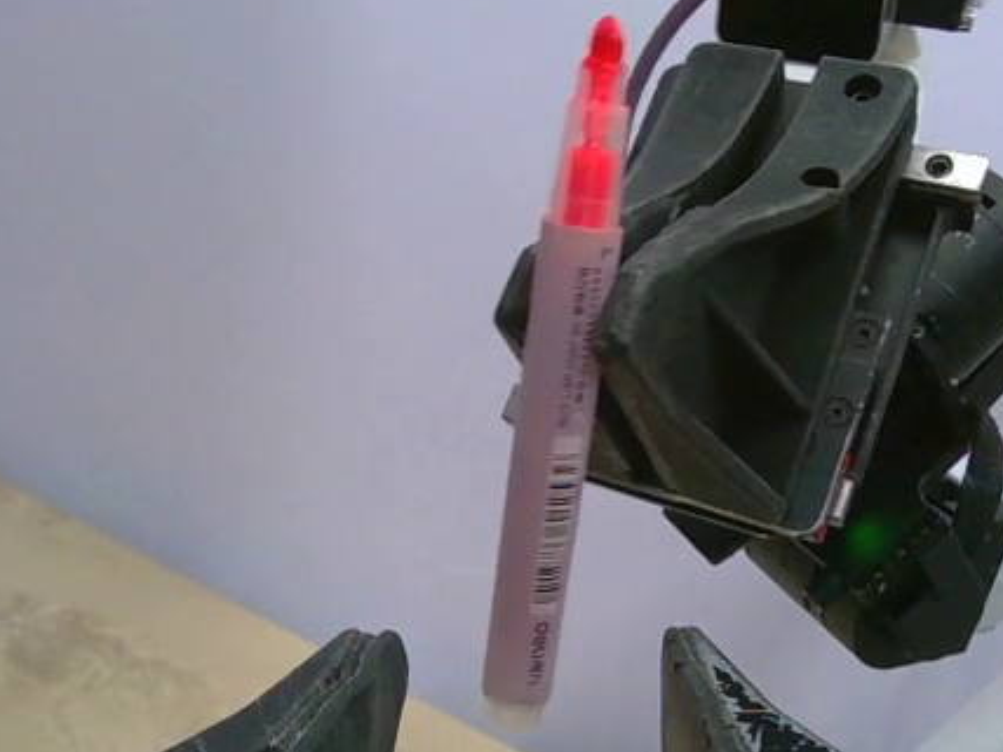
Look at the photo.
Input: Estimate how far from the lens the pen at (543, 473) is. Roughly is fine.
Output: The pen at (543, 473) lies at roughly 0.14 metres from the camera.
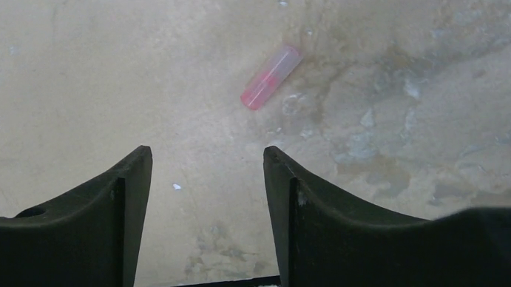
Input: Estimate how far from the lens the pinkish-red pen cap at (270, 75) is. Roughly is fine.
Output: The pinkish-red pen cap at (270, 75) lies at roughly 0.18 metres from the camera.
